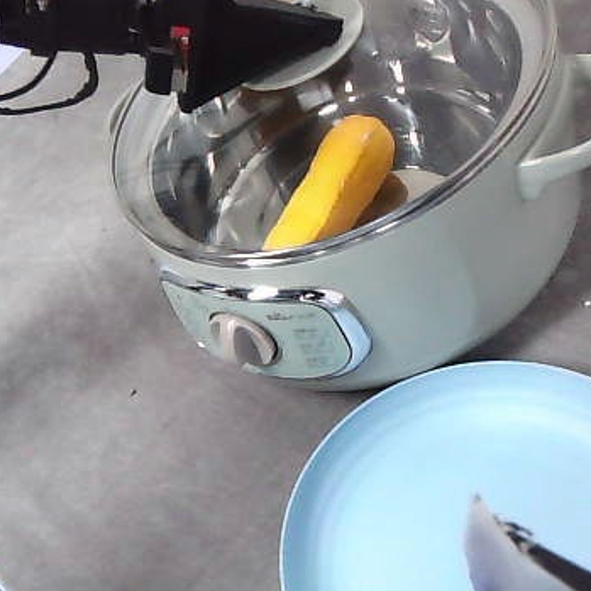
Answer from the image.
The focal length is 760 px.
(1) in this photo, which way does the lid have to slide to end up at the yellow-orange corn: right or left?
Solution: left
(2) In the image, is the steamer down or up with respect to the yellow-orange corn?
Solution: down
(3) Is the plate at pixel column 400, row 559 more than 10 cm from the gripper's fingertips in a straight line?
Solution: yes
(4) which way from the jaws is the steamer in the image, right or left?
Solution: right
(5) Assuming the steamer stays put, should the lid be carried down or up in the picture to reach it?
Solution: down
(6) Moving forward 20 cm, would the gripper's fingertips go farther than the lid?
Solution: no
